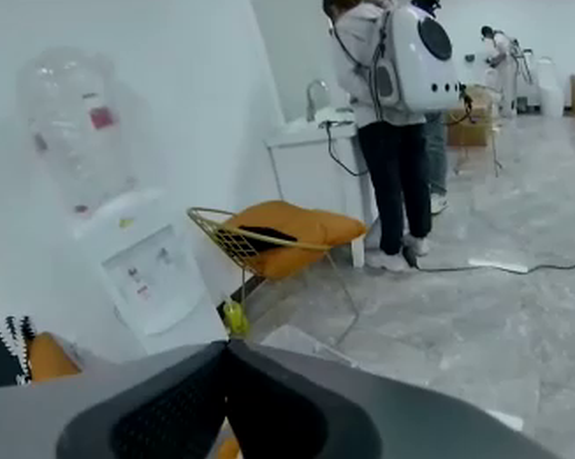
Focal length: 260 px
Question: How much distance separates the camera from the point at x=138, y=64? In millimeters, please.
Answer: Approximately 826 mm.

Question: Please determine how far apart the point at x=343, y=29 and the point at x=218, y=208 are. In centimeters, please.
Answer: Approximately 100.0 cm.

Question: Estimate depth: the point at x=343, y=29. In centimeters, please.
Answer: Approximately 98.3 cm.

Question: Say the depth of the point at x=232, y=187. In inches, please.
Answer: Approximately 52.0 in.

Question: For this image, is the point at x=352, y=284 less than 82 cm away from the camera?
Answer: No.

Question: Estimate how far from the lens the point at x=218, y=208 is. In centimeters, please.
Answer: Approximately 126.3 cm.

